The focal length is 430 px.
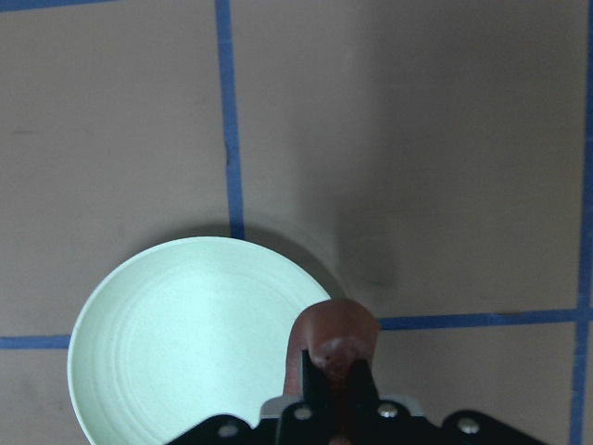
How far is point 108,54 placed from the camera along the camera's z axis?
0.293 m

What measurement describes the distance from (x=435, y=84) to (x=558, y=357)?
214mm

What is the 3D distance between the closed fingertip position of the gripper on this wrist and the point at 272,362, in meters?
0.163

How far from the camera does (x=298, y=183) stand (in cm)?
30.0

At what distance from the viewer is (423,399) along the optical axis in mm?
317

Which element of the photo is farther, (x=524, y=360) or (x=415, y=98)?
(x=524, y=360)

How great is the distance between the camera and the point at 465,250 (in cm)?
30.2

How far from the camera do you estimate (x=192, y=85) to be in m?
0.294

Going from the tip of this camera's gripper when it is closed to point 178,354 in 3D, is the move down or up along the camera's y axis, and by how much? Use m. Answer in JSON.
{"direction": "down", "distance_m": 0.039}

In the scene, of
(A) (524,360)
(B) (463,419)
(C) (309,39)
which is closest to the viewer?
(B) (463,419)

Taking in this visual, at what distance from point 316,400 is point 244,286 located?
0.622 ft

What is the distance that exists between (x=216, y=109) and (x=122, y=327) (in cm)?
17.1

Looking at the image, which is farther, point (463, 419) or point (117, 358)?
point (117, 358)

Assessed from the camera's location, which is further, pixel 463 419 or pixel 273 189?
pixel 273 189

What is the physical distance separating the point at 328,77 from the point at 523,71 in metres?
0.129

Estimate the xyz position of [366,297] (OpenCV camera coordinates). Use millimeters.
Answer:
(47, 54, 309)

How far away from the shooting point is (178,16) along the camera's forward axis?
28.8cm

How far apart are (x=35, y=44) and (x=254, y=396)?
0.293 meters

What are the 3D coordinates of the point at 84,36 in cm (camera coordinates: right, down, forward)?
(-14.8, -12.7, 29.2)

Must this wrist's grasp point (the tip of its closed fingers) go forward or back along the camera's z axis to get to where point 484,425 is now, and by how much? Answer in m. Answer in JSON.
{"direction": "back", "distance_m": 0.055}

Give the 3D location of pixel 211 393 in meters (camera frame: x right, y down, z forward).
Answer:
(-0.066, 0.128, 0.318)

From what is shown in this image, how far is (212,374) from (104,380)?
0.258ft

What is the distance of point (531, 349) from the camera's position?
1.013 feet

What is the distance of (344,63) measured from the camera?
11.36 inches

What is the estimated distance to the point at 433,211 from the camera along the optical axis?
0.299m

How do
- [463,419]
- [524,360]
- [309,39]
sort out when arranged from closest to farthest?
1. [463,419]
2. [309,39]
3. [524,360]

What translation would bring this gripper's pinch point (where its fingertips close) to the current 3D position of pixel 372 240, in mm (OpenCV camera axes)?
(39, -45, 143)
